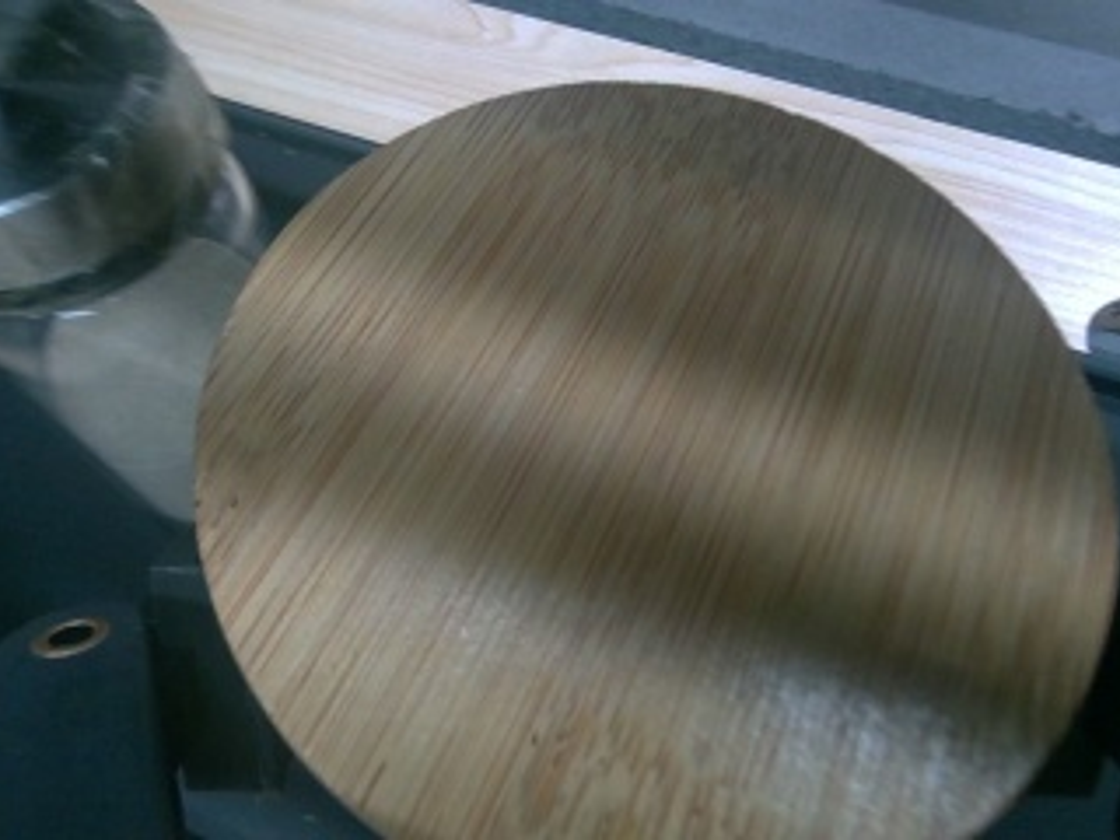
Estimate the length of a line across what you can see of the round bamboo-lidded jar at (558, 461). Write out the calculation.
Real span ~ 8.2 cm
Edge pixels: (197, 461), (1107, 461)
Apparent span = 1107 - 197 = 910 px
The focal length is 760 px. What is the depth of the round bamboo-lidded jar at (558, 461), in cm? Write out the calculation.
Depth = focal length * real span / apparent span = 760 * 8.2 / 910 = 6.8 cm
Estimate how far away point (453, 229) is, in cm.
7.8
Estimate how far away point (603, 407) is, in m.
0.070
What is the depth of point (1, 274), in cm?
10.8
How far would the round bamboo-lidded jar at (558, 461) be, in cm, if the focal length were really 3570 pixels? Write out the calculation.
Depth = focal length * real span / apparent span = 3570 * 8.2 / 910 = 32.2 cm
